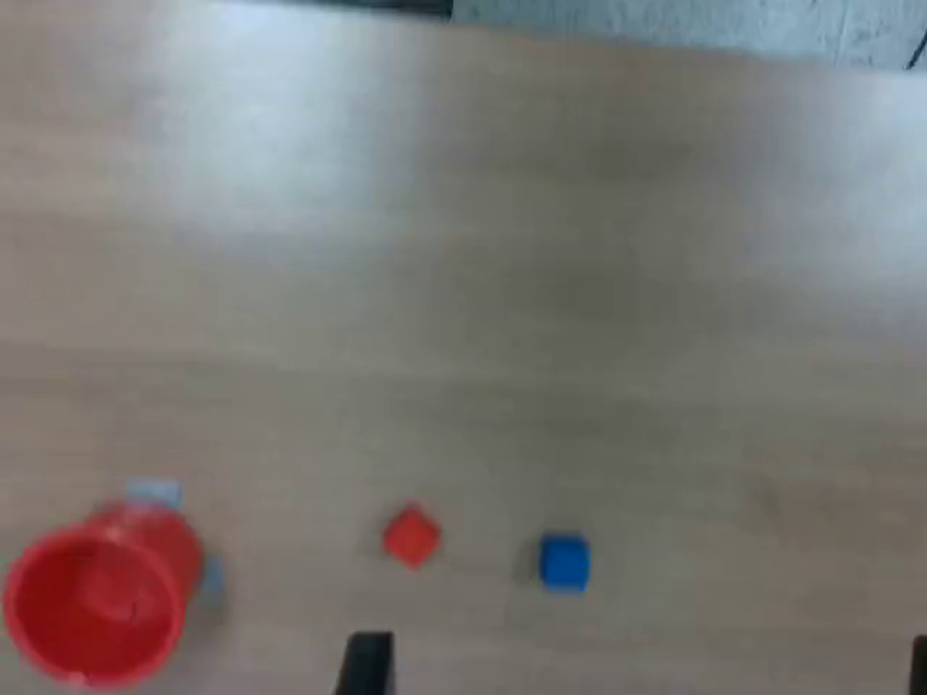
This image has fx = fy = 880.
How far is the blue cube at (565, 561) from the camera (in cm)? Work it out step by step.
True span ≈ 3.7 cm
Opposite edges: (565, 533), (565, 591)
Span in the image = 591 - 533 = 58 px
Depth = focal length × true span / span in the image = 880 × 3.7 / 58 = 56.1 cm
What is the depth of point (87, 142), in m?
0.51
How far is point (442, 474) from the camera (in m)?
0.55
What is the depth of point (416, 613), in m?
0.56
